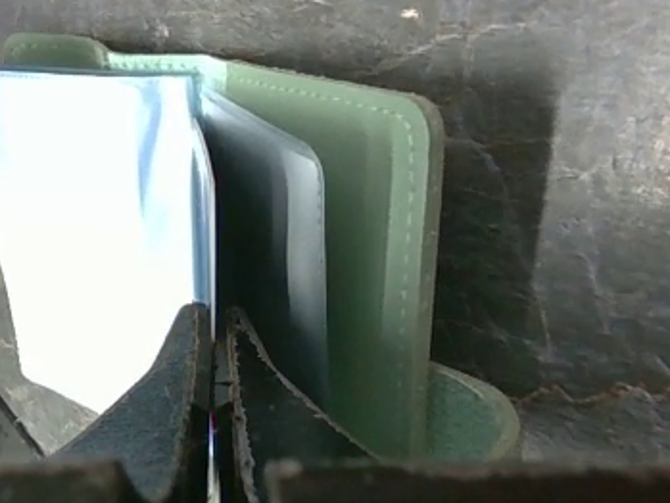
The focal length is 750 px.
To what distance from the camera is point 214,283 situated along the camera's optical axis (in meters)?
0.151

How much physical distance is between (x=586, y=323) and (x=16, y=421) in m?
0.267

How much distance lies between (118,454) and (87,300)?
0.411 feet

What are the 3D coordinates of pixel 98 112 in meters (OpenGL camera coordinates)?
(-0.055, 0.032, -0.169)

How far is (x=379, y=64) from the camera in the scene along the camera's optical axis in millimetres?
129

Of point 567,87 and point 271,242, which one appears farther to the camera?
point 271,242

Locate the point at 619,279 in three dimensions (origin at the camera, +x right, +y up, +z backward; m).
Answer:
(0.038, -0.004, -0.109)

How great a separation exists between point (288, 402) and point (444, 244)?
0.145ft

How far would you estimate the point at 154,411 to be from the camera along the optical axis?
0.300 feet

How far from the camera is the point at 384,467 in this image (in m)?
0.035

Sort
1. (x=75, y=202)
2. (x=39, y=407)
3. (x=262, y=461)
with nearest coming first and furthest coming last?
(x=262, y=461), (x=75, y=202), (x=39, y=407)

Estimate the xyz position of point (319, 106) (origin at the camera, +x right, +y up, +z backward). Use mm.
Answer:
(-3, 25, -129)

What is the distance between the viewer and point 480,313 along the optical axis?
127 mm

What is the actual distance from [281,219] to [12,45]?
0.137 meters

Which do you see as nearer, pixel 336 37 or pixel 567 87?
pixel 567 87

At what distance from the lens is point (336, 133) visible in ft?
0.418

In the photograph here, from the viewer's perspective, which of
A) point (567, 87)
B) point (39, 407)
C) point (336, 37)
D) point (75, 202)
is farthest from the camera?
point (39, 407)

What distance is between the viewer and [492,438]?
12.4 centimetres

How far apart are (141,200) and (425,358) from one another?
0.267ft

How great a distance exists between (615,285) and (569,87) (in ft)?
0.091

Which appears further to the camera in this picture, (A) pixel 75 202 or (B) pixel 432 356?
(A) pixel 75 202

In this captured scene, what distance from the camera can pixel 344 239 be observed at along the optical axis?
13.0 cm

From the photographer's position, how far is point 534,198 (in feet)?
0.378
